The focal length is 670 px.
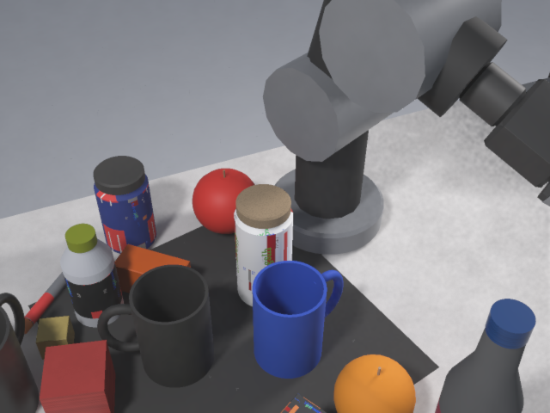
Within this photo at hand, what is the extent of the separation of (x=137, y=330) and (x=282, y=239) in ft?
0.551

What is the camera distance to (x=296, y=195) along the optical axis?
2.696ft

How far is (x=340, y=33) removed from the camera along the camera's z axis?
0.560m

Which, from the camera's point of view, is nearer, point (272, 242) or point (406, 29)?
point (406, 29)

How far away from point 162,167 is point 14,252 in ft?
4.943

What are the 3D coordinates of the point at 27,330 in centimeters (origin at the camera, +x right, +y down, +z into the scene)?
(-26.6, 13.4, 71.8)

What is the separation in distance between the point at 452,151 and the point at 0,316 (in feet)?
2.131

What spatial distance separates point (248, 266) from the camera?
2.305 feet

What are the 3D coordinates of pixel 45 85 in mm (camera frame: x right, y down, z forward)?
(-927, -489, 2697)

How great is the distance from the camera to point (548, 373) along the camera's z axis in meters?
0.688

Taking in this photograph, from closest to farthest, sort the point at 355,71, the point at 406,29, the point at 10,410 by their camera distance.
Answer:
the point at 406,29
the point at 355,71
the point at 10,410

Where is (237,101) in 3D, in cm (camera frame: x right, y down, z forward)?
(-14.7, -41.0, 261.4)

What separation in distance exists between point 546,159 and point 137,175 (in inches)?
16.92

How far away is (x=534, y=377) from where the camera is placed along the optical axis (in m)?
0.685

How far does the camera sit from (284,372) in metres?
0.674

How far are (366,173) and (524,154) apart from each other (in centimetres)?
39.4

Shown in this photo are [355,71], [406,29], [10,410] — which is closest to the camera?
[406,29]

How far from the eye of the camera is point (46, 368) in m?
0.622

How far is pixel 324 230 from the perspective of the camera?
0.794 m

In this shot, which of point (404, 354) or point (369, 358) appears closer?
point (369, 358)

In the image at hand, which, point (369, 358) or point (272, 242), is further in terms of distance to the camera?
point (272, 242)

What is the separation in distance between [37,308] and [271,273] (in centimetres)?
26.9

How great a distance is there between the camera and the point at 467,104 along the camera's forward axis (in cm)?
56.8
